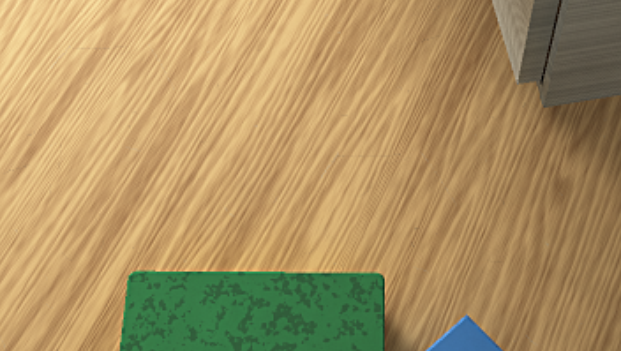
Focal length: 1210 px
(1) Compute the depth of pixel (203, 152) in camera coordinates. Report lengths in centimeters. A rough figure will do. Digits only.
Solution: 59
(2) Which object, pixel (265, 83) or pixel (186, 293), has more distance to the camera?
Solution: pixel (265, 83)
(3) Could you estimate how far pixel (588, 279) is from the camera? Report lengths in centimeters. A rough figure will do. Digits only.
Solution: 55
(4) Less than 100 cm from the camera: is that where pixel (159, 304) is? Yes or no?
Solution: Yes
